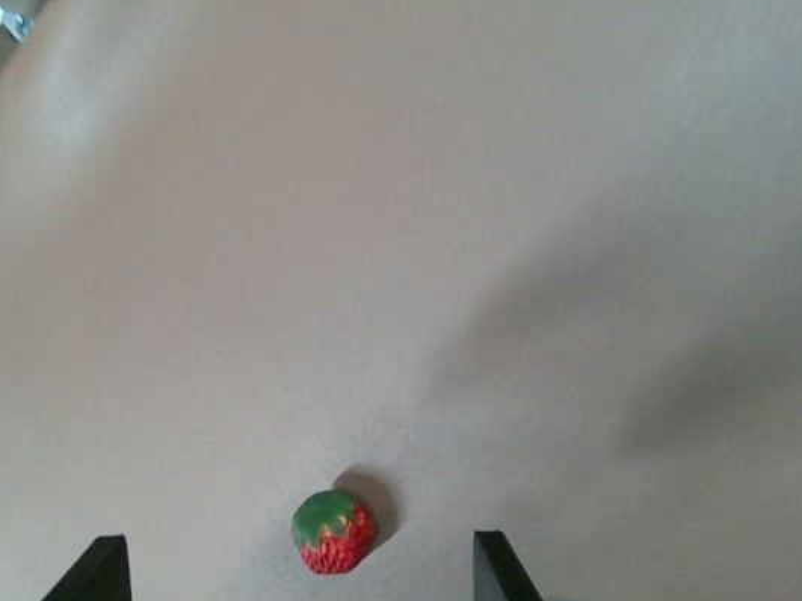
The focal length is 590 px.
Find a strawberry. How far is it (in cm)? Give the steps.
Location: (334, 529)
Edge pixels: (303, 561), (362, 503)
Apparent size = √((362 - 303)² + (561 - 503)²) = 83 px
Real size ≈ 3.3 cm
Depth = focal length × real size / apparent size = 590 × 3.3 / 83 = 23.5 cm
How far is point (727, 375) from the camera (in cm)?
18.0
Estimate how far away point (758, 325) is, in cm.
17.5
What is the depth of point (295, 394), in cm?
25.5
